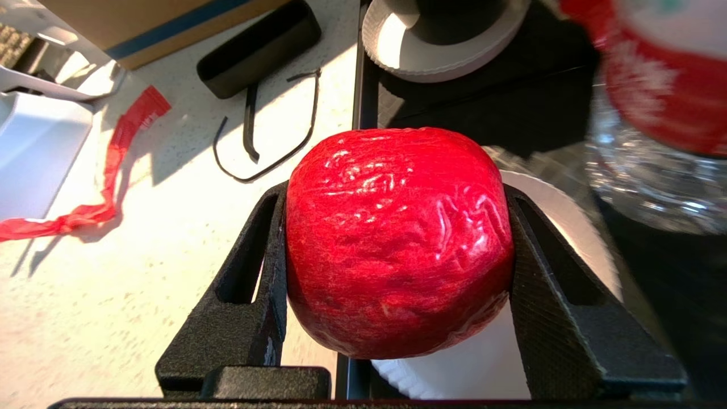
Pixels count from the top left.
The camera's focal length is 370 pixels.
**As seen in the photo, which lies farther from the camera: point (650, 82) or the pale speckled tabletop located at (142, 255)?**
I think the pale speckled tabletop located at (142, 255).

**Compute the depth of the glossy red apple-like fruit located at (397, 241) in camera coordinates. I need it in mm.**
I'd estimate 85mm.

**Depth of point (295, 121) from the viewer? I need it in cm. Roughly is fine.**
It's 29cm away.

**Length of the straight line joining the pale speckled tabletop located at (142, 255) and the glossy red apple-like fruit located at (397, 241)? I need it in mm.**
Around 274mm, point to point.

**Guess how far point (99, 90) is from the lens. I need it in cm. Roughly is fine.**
Looks like 42cm.

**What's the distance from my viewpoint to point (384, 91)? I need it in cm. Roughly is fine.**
Roughly 25cm from the viewpoint.

